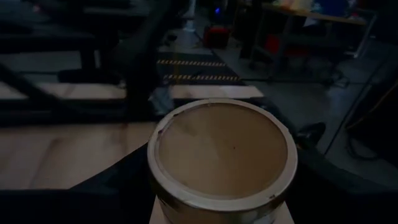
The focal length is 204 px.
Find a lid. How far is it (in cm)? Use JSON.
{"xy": [224, 149], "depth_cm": 9.4}
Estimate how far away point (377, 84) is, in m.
1.89
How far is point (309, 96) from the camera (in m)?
2.76
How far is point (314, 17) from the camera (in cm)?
245.6
